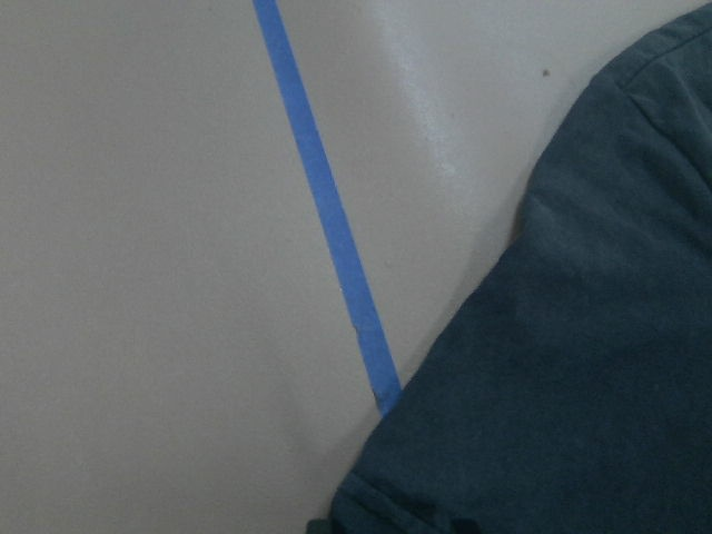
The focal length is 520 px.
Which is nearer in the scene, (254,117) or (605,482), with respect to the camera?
(605,482)

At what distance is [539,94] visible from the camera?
0.784ft

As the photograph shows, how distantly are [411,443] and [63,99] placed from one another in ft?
0.59

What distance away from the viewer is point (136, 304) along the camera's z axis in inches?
6.87

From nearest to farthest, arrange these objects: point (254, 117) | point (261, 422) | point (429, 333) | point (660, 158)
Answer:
1. point (261, 422)
2. point (429, 333)
3. point (254, 117)
4. point (660, 158)

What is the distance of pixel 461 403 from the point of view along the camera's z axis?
0.18 m

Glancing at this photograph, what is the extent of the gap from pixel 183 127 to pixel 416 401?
136 millimetres

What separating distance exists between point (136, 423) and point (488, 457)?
0.375 feet

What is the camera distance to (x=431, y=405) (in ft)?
0.57

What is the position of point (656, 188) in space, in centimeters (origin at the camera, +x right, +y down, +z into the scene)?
(13.1, -3.5, 22.5)

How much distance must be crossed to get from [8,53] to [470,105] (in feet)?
0.62

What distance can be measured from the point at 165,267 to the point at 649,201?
199 mm

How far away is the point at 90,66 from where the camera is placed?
204 millimetres

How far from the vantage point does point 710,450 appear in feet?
0.61

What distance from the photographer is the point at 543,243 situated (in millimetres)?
205

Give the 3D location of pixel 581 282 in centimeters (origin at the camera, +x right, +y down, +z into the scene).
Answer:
(8.8, 0.5, 20.2)

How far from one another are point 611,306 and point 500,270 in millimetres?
46

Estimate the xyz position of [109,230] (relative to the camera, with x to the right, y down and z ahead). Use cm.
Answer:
(-8.7, -1.4, 18.2)

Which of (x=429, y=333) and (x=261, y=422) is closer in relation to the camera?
(x=261, y=422)

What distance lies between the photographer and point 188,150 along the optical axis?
0.20m

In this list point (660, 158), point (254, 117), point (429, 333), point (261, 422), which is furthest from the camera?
point (660, 158)

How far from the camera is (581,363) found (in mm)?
190

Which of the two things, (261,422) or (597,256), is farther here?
(597,256)
